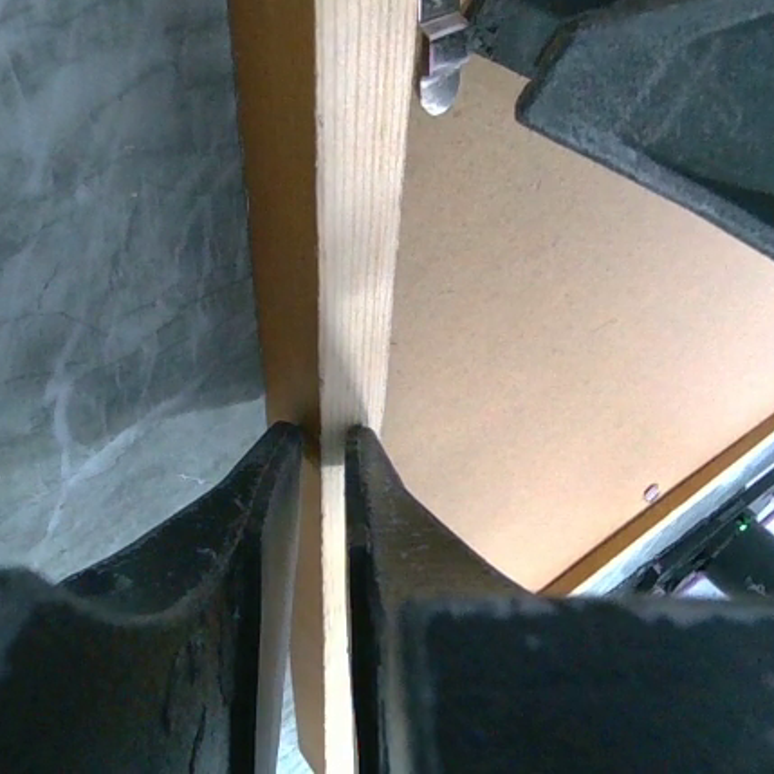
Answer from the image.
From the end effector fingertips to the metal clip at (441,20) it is 7.7 cm.
